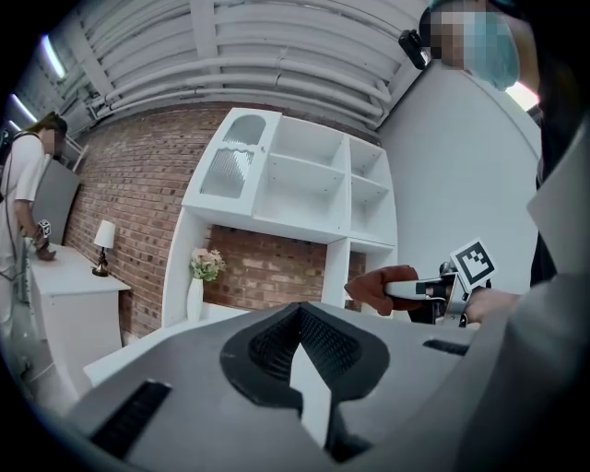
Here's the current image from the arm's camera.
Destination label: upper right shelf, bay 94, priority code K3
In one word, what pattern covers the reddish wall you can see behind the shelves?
Brick
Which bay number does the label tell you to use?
Bay 94
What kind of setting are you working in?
You are indoors, in a room with white furniture and exposed pipes along the ceiling.
If I'm looking through this camera, how far away is the surface at [208, 233] in centimetres?
Around 76.3 cm
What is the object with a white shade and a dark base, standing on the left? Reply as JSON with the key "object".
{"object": "lamp"}
